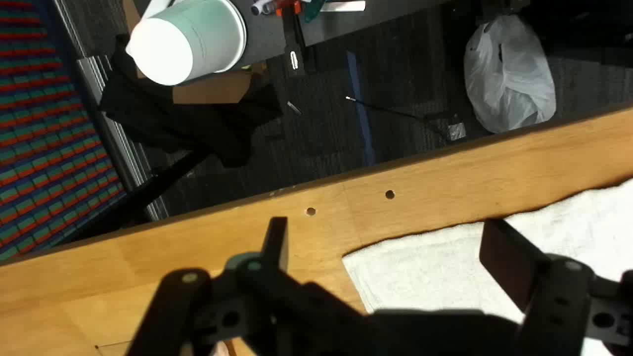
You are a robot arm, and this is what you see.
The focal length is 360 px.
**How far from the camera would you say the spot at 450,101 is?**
1.175 m.

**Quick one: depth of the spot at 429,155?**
0.341 m.

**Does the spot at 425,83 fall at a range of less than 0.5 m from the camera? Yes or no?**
No.

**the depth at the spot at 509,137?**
0.322 m.

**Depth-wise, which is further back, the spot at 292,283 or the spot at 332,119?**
The spot at 332,119.

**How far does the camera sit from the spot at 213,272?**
0.412 m.

